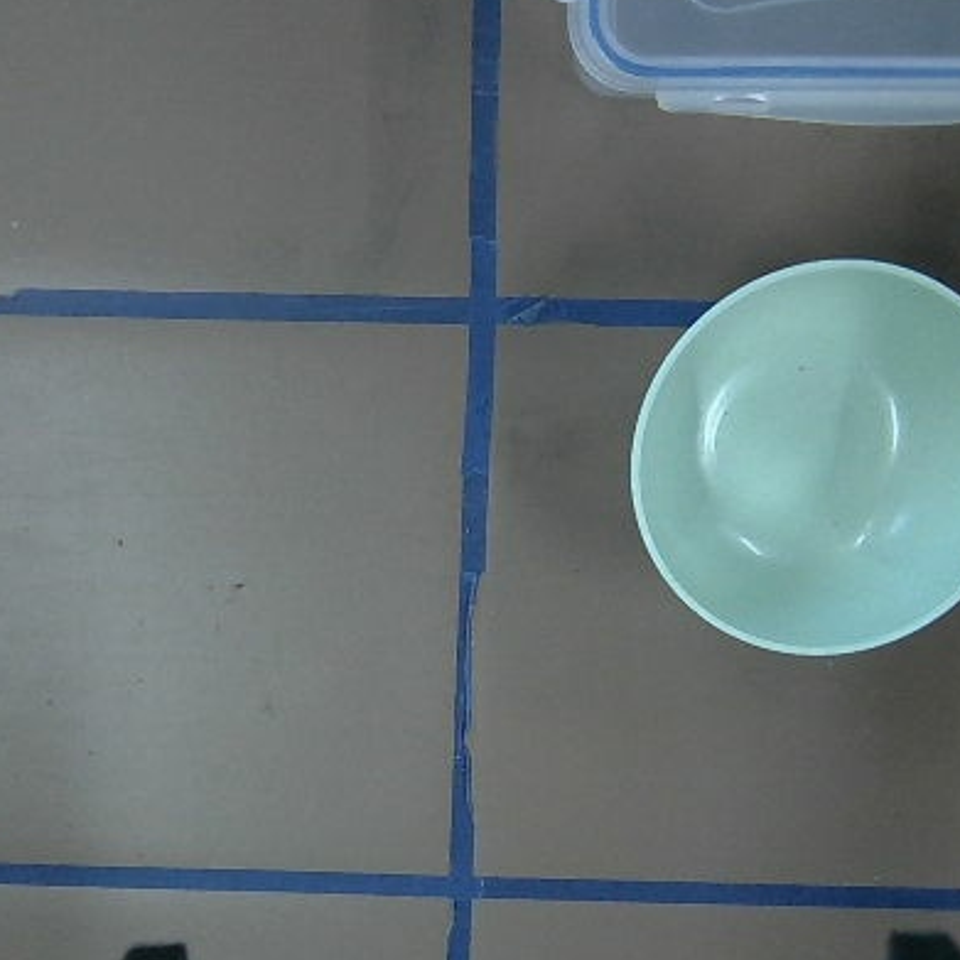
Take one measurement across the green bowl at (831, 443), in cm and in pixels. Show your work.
True size ~ 13.3 cm
Edges: (831, 261), (831, 654)
Size in pixels = 654 - 261 = 393 px
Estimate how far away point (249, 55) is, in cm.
41.0
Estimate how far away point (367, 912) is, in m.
0.487
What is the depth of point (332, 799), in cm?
47.5
